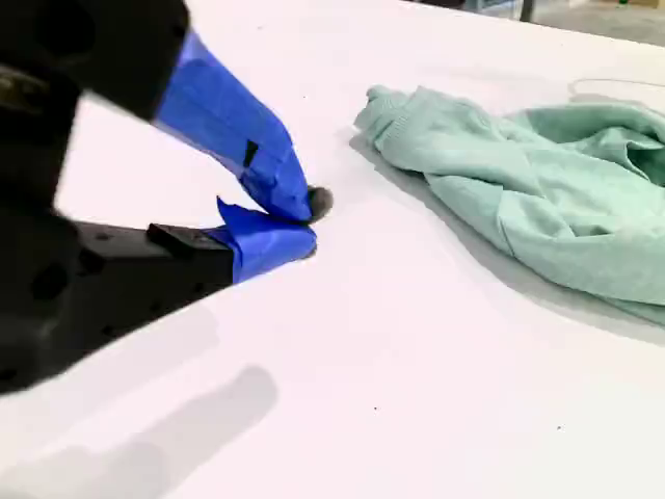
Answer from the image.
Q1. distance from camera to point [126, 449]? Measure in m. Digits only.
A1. 0.123

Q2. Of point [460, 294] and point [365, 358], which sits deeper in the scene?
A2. point [460, 294]

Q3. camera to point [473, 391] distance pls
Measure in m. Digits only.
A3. 0.137

